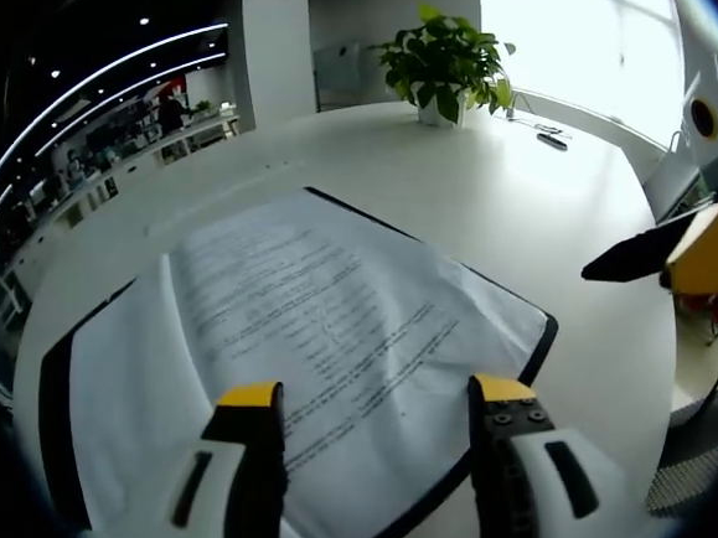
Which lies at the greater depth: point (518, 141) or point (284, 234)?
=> The farther one is point (518, 141).
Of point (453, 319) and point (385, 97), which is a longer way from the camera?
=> The farther one is point (385, 97).
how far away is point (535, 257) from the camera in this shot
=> That's 19.5 cm.
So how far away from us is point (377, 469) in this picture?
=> That's 9.0 cm.
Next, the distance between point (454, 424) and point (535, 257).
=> roughly 17.0 cm
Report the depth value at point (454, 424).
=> Around 10.1 cm.
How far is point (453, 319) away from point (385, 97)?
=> Straight line: 301.2 cm.
